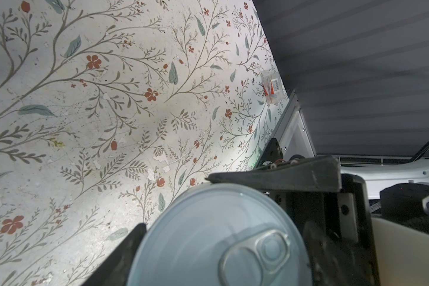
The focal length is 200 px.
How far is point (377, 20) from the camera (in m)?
0.45
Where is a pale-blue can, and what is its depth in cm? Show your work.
Position in the image: (201, 249)
Endpoints: (142, 239), (302, 239)
Size in pixels = 302 - 142 = 160 px
True size ~ 6.5 cm
Distance = focal length * true size / size in pixels = 200 * 6.5 / 160 = 8.1 cm
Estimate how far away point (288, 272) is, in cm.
8.1
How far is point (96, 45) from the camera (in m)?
0.23
